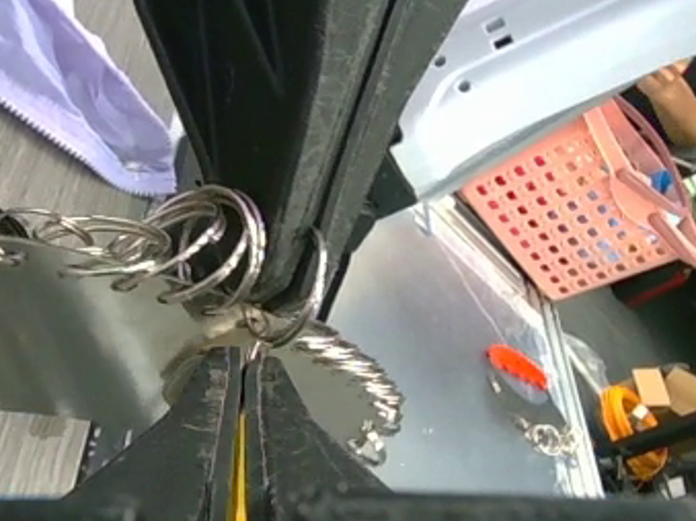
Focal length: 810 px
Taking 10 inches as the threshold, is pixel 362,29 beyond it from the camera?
nope

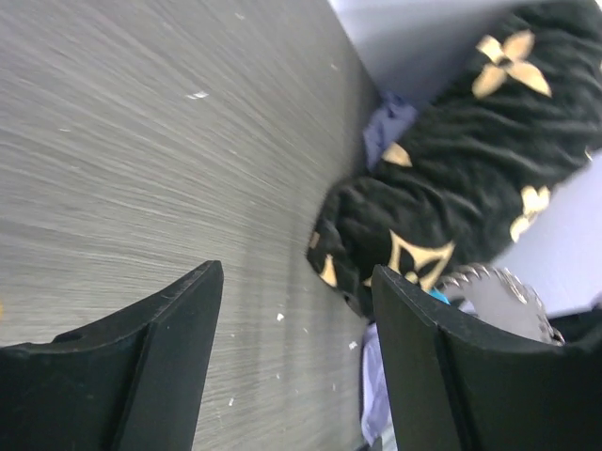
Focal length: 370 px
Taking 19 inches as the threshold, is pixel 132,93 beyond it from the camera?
nope

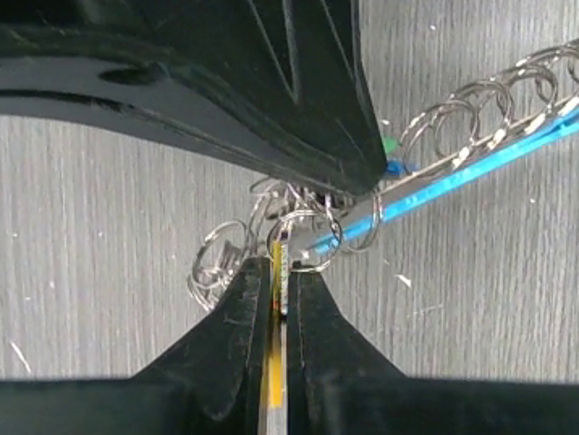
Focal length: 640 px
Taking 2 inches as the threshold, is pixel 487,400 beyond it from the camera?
nope

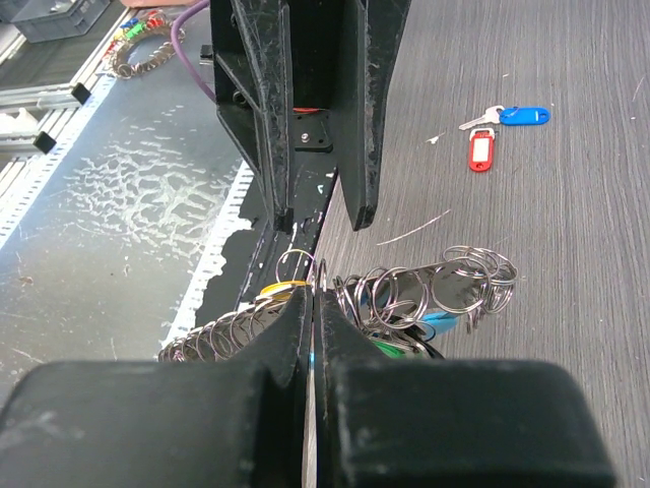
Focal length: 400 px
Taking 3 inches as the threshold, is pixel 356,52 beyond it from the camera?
yep

